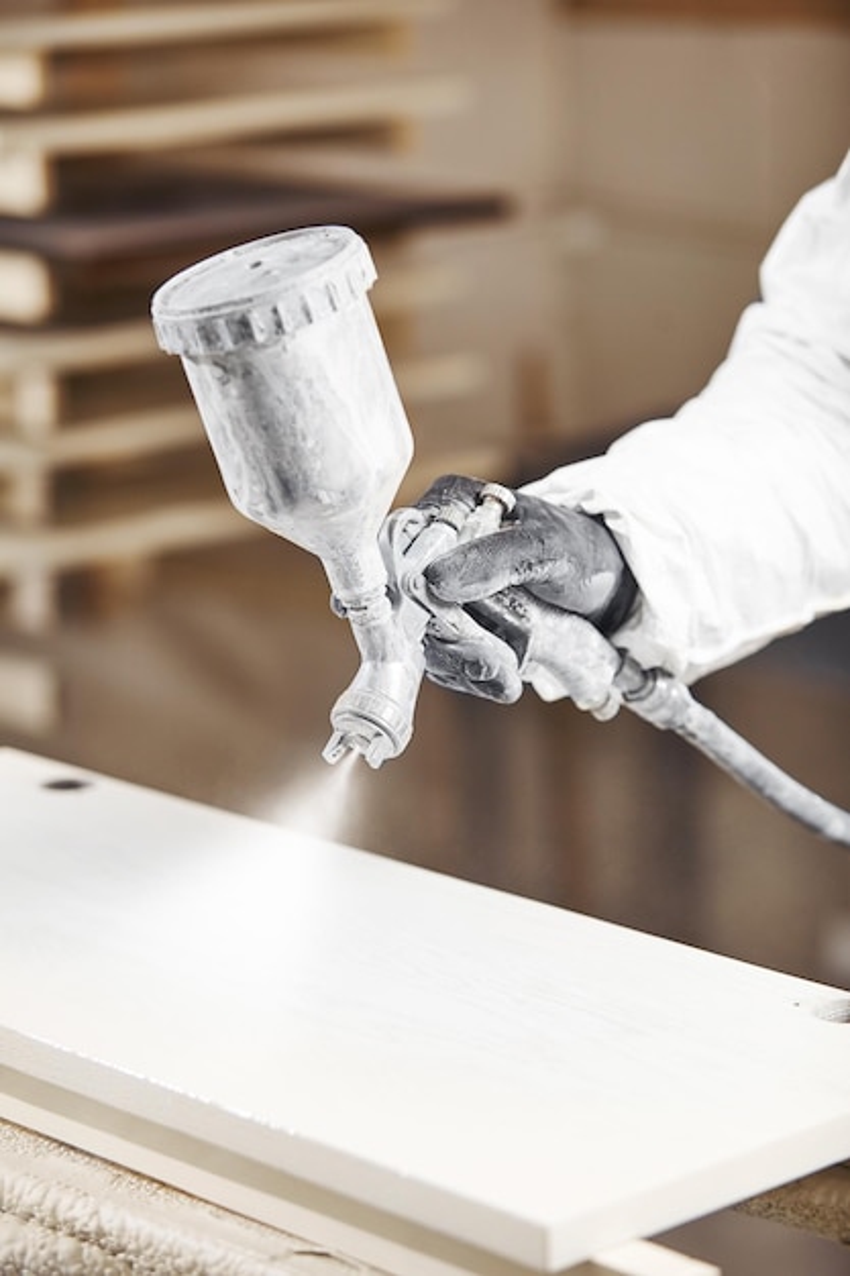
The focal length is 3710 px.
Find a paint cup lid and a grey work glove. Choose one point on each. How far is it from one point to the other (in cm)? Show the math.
Paint cup lid: at (261, 290), depth ~ 180.1 cm
Grey work glove: at (512, 573), depth ~ 194.5 cm
Difference across the image ~ 18.4 cm
Depth difference = 194.5 - 180.1 = 14.4 cm
Straight-line distance = sqrt(difference across the image**2 + depth difference**2) = sqrt(18.4**2 + 14.4**2) = 23.4 cm
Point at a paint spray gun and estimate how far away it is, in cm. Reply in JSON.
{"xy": [321, 451], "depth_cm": 183.0}
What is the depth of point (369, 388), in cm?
184.5
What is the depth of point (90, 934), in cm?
219.6
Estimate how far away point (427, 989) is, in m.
2.109
